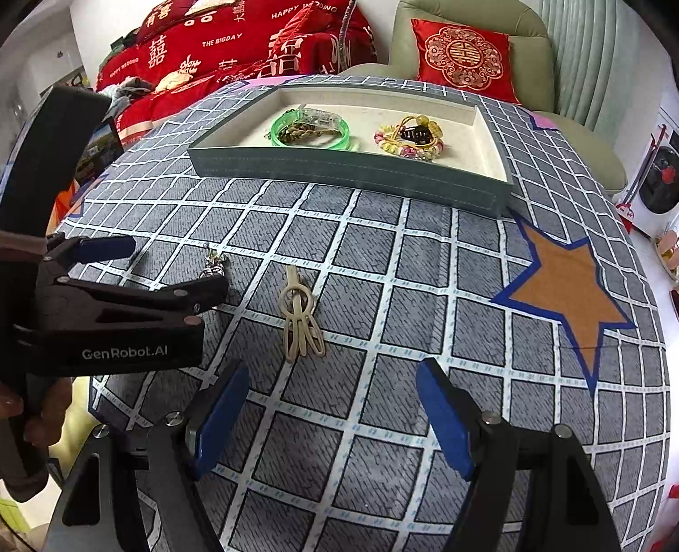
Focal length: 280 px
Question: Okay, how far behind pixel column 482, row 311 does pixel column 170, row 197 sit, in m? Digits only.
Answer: 0.084

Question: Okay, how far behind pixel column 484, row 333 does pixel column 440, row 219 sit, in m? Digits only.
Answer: 0.053

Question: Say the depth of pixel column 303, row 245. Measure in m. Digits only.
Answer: 0.181

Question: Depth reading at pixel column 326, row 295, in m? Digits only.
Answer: 0.157

